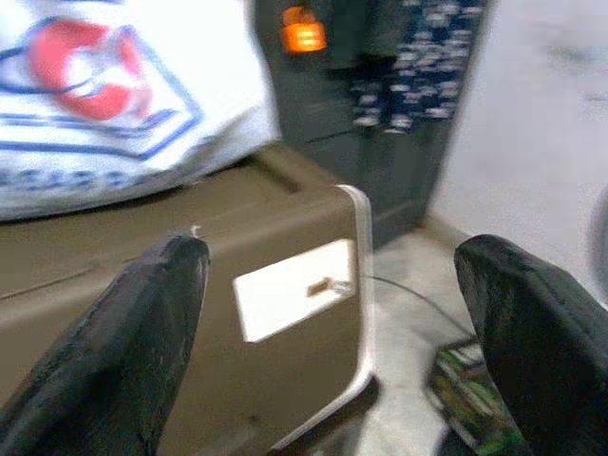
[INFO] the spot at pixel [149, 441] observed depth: 70mm
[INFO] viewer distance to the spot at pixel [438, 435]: 860mm
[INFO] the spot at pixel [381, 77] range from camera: 895mm
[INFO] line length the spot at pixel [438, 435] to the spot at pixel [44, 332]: 891mm
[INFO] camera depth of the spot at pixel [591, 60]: 972mm
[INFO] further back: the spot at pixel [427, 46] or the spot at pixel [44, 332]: the spot at pixel [427, 46]
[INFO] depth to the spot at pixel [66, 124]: 254mm
